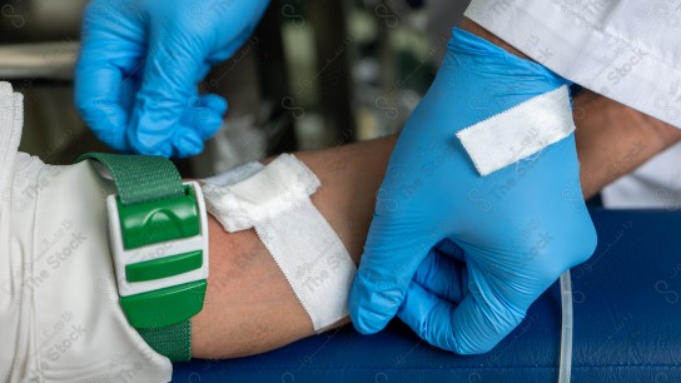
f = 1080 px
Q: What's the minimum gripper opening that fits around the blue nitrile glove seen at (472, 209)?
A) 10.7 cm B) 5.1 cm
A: A
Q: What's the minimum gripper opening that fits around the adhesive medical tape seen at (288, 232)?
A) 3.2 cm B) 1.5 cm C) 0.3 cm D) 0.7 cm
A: A
